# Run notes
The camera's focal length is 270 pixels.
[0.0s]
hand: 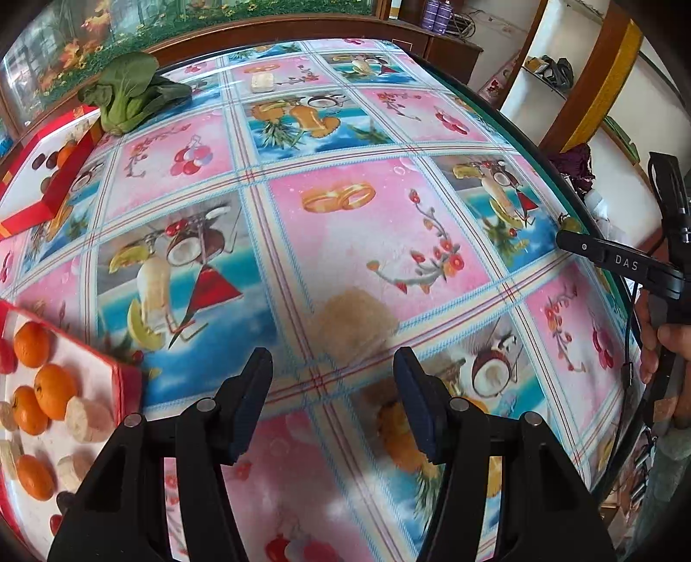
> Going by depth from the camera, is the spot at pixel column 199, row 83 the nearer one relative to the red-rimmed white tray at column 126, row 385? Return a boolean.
false
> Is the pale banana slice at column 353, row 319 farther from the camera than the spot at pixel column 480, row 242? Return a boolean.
false
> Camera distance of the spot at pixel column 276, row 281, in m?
0.148 metres
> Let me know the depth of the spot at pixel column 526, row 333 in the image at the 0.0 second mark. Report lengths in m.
0.148 metres
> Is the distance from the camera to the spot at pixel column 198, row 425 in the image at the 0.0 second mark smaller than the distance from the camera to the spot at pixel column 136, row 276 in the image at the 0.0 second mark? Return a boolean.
true
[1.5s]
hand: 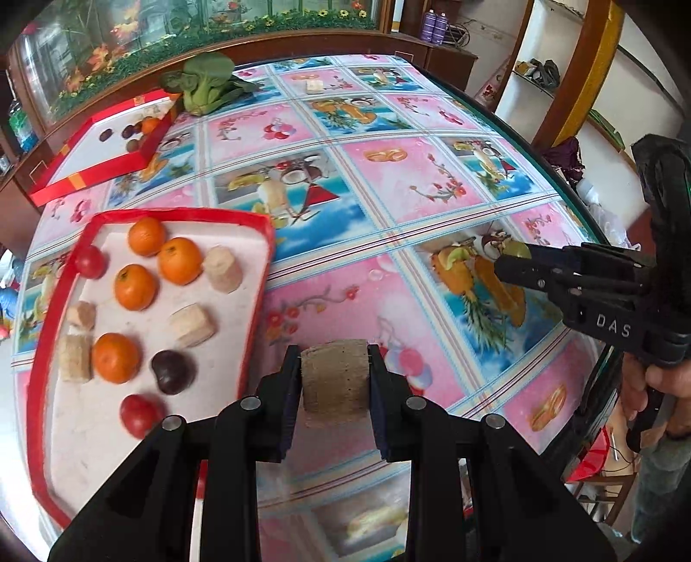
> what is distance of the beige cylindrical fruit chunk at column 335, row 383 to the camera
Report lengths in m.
0.098 metres
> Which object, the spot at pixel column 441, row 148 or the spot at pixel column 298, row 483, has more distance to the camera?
the spot at pixel column 441, row 148
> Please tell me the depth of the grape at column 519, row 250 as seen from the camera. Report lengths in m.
0.149 metres
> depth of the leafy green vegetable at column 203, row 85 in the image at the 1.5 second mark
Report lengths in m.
0.275 metres
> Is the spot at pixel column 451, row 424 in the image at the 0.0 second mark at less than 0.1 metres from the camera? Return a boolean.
true
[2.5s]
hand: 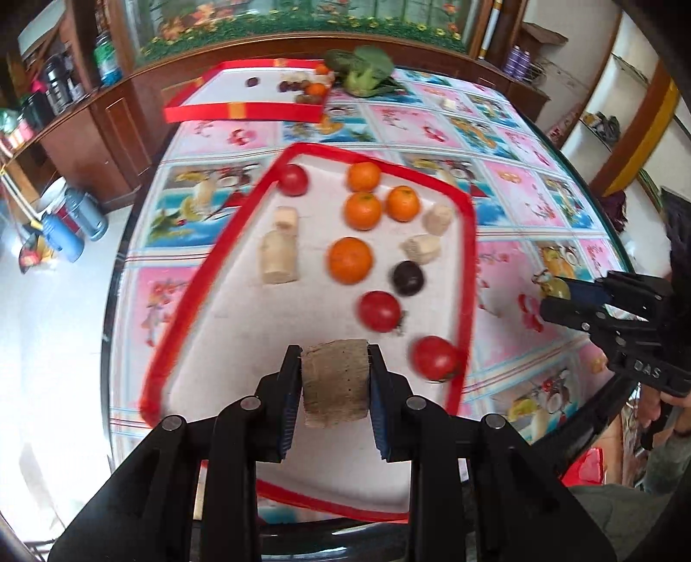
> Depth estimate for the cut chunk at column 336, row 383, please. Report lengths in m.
0.098 metres
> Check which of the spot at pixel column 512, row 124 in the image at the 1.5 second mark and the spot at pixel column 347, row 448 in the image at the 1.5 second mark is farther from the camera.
the spot at pixel column 512, row 124 in the image at the 1.5 second mark
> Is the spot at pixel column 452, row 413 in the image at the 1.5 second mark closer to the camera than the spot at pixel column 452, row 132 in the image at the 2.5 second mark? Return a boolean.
true
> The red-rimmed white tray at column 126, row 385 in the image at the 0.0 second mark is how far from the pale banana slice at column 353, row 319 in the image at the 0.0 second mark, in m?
0.123 metres
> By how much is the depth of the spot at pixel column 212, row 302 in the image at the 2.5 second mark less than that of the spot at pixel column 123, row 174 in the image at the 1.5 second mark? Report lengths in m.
0.054 metres
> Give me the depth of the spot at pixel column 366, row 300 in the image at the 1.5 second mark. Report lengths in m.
0.188 metres
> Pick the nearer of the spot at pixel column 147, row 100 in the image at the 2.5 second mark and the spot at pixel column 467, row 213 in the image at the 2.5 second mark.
the spot at pixel column 467, row 213 in the image at the 2.5 second mark
